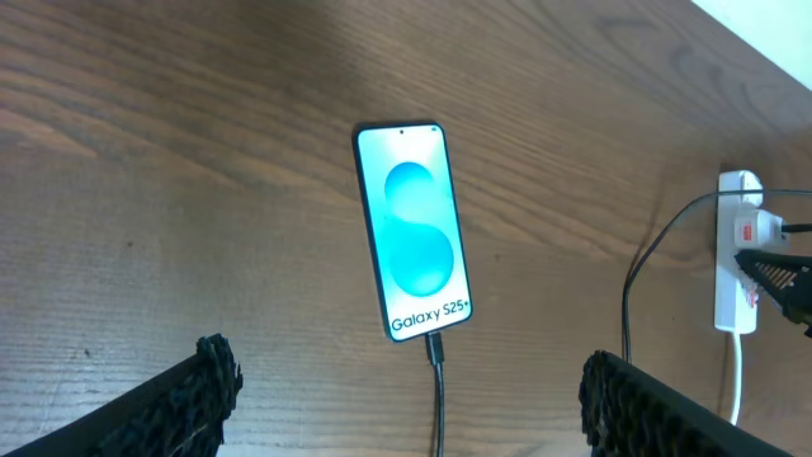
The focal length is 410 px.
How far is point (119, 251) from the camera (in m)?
0.23
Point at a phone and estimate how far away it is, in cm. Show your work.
Position in the image: (401, 152)
Endpoints: (396, 123), (430, 332)
Size in the image = √((430 - 396)² + (332 - 123)²) = 212 px
Actual size ≈ 15.9 cm
Distance = focal length · actual size / size in the image = 410 · 15.9 / 212 = 30.8 cm
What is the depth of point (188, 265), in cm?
24.6
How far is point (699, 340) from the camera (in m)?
0.51
